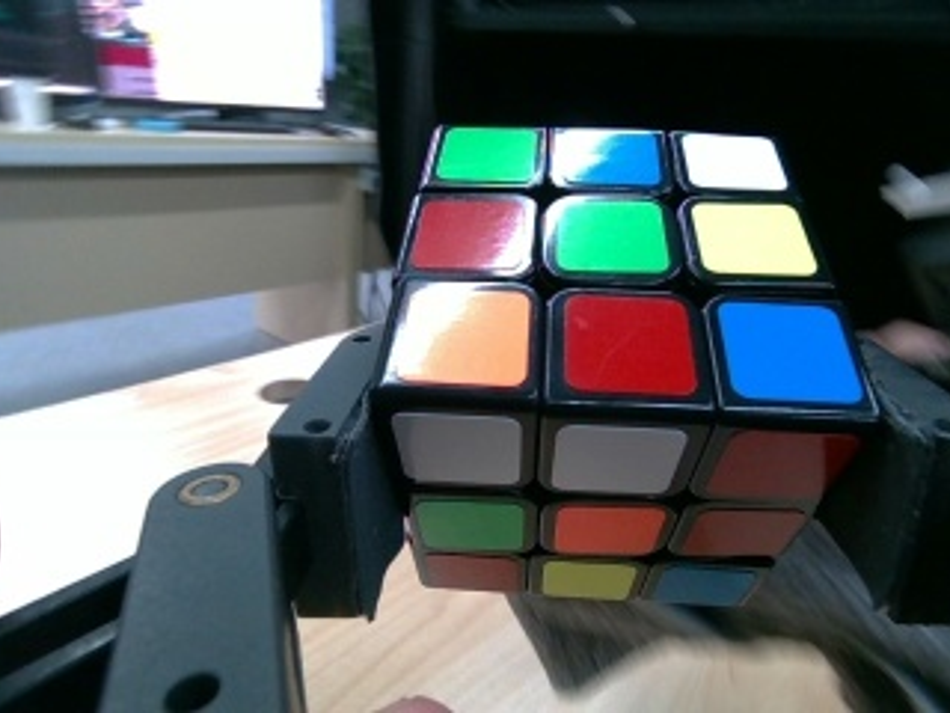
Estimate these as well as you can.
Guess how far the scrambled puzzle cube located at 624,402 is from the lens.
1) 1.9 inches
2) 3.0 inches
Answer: 2) 3.0 inches
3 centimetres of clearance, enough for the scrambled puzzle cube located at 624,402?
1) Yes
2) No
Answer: 2) No
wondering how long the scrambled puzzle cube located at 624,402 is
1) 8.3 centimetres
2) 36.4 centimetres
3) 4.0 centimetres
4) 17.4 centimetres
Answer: 1) 8.3 centimetres
